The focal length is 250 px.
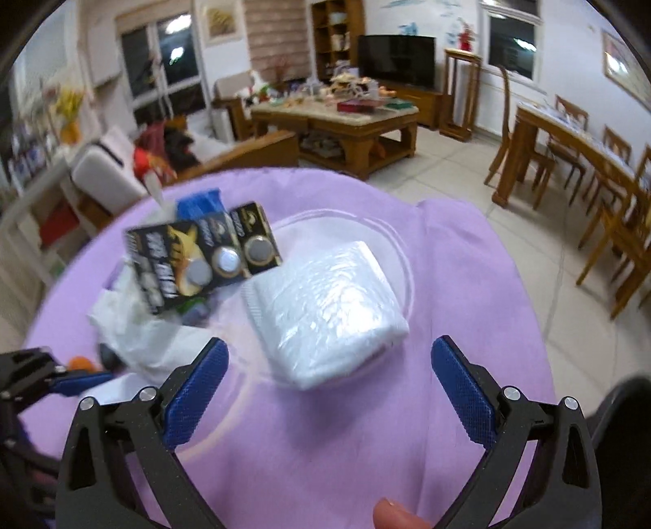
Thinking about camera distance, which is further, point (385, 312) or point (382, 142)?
point (382, 142)

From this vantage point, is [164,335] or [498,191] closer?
[164,335]

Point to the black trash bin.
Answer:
[623,448]

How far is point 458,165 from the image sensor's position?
6.038 feet

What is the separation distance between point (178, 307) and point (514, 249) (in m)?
1.606

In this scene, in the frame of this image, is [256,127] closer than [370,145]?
No

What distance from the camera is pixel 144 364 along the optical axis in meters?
0.126

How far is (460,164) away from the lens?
6.058 feet

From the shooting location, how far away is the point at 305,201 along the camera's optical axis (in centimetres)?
25.0

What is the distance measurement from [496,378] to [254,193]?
0.935ft

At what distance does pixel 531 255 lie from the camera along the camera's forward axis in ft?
3.755

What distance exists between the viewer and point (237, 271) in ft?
0.614

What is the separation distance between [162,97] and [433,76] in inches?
127.86

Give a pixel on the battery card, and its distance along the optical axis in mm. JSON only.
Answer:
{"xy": [204, 261], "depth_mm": 166}

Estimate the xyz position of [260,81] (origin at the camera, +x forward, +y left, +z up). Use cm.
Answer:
(252.6, 87.5, 252.4)

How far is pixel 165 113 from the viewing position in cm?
216.0

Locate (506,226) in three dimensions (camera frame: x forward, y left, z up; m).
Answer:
(1.313, -1.168, 0.304)

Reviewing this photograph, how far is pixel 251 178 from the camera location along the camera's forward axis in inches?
11.24

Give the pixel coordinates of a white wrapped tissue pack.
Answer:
(326,301)

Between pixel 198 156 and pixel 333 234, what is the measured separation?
4.726 ft
